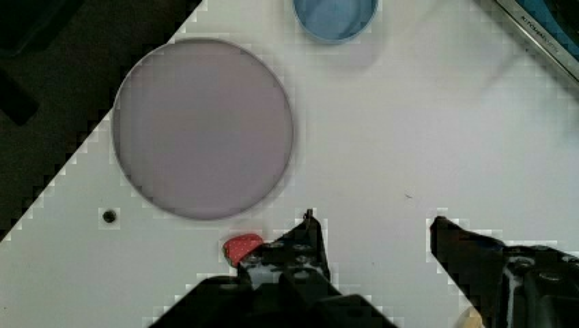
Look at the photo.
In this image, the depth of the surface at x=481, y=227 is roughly fifty-six centimetres.
